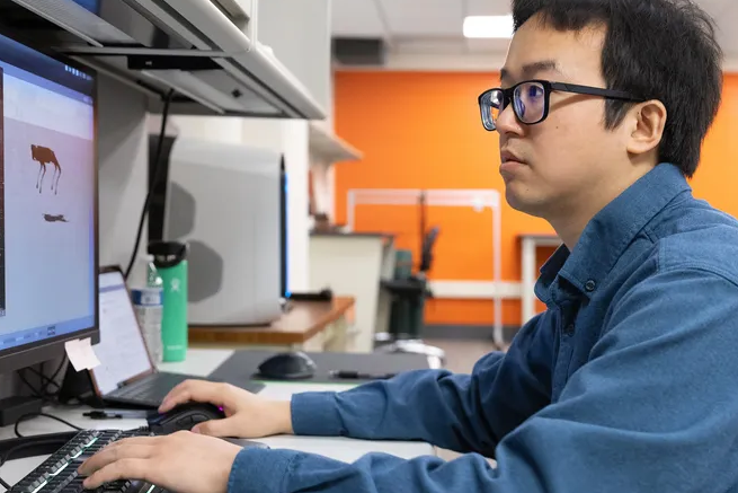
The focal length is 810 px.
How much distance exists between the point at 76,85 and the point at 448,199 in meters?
6.68

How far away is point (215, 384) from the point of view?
3.61 feet

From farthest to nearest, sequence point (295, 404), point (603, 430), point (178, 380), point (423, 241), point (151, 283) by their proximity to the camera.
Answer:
point (423, 241)
point (151, 283)
point (178, 380)
point (295, 404)
point (603, 430)

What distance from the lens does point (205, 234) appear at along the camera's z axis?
2.08 metres

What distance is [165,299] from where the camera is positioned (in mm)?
1636

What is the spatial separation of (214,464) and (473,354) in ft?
19.5

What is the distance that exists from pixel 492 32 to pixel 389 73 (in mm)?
1311

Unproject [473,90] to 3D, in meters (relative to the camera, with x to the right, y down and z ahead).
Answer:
(0.98, -1.45, 7.59)

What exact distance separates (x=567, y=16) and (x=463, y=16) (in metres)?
5.49

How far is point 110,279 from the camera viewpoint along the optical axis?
4.51ft

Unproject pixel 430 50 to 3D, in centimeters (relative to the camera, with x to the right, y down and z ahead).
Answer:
(57, -181, 749)

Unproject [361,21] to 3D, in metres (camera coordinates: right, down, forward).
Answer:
(-0.07, -1.78, 6.39)

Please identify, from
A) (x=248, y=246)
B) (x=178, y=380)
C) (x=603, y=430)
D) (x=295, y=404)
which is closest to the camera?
(x=603, y=430)

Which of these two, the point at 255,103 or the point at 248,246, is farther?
the point at 248,246

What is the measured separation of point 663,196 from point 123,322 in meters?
0.91

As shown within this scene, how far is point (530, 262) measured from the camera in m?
7.28

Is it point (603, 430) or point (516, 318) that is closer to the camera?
point (603, 430)

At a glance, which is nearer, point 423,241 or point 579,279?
point 579,279

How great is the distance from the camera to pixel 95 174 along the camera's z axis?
1131 millimetres

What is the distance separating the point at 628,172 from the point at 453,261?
265 inches

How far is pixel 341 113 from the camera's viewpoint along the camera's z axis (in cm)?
773

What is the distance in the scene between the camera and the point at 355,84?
769cm

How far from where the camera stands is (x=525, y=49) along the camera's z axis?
0.98m
